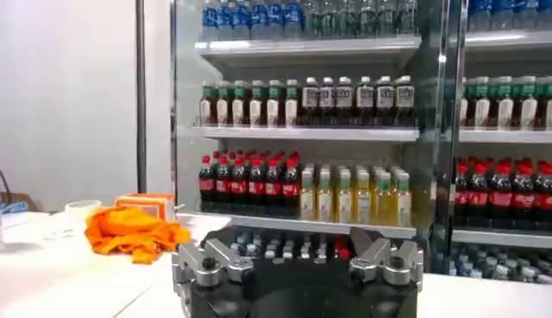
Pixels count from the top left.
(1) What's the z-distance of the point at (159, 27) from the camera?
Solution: About 183 cm.
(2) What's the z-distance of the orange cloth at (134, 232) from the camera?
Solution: About 67 cm.
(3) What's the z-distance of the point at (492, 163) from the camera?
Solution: About 105 cm.
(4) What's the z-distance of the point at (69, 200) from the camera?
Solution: About 200 cm.
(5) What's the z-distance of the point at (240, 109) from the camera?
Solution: About 116 cm.
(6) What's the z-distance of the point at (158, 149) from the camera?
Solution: About 185 cm.
